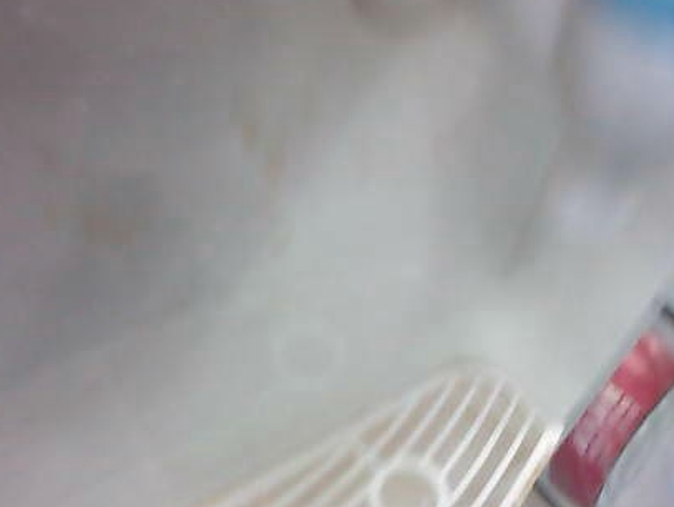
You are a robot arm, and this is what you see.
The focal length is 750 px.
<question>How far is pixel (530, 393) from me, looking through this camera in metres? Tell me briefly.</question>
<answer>I'd estimate 0.246 meters.</answer>
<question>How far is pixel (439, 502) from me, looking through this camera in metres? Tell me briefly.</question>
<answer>I'd estimate 0.229 meters.</answer>
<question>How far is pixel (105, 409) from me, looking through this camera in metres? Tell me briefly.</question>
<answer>I'd estimate 0.152 meters.</answer>
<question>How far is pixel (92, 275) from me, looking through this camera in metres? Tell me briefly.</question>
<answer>I'd estimate 0.121 meters.</answer>
